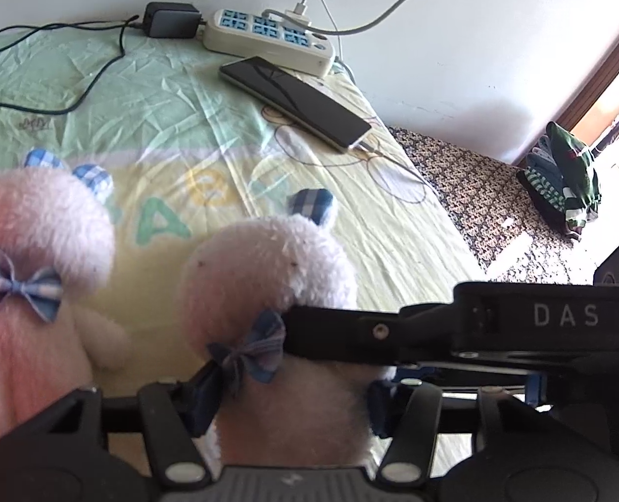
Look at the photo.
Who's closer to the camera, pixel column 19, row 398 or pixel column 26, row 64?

pixel column 19, row 398

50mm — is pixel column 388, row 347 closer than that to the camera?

no

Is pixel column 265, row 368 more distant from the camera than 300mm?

no

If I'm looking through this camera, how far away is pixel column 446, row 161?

723mm

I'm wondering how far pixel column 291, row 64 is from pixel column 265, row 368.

398mm

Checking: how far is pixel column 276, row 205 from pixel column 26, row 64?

310mm

